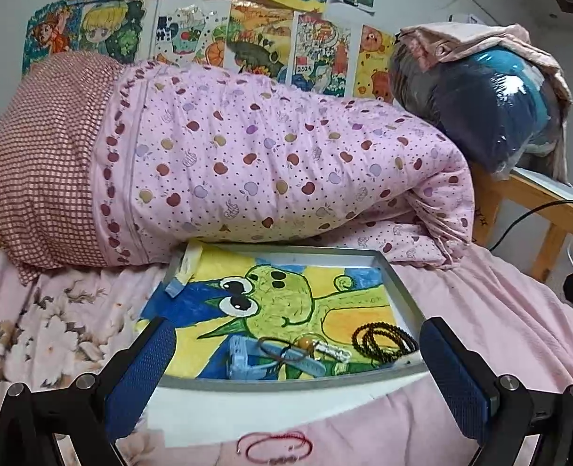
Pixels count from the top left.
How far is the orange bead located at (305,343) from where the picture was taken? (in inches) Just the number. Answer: 13
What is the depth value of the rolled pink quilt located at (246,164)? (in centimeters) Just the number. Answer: 39
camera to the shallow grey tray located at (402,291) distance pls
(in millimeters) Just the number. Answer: 414
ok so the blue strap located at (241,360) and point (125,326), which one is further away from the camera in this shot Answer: point (125,326)
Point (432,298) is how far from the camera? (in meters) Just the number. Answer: 0.43
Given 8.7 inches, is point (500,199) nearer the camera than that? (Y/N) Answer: N.
